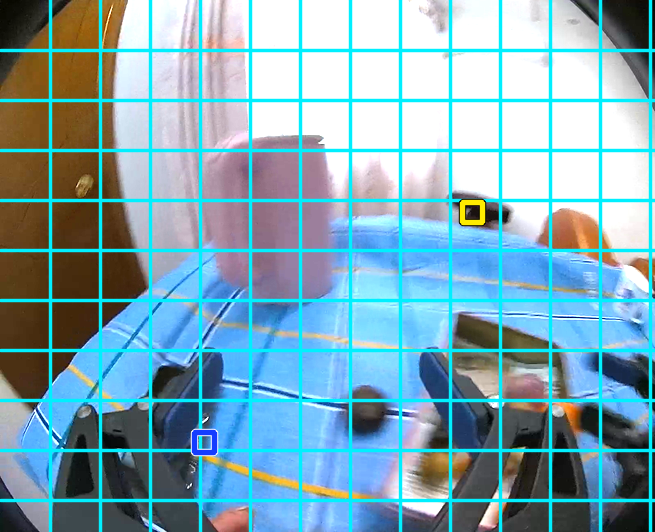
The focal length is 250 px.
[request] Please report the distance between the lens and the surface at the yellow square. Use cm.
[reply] 176.1 centimetres.
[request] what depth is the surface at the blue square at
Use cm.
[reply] 15.4 centimetres.
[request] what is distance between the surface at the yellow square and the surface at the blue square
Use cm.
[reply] 221.7 centimetres.
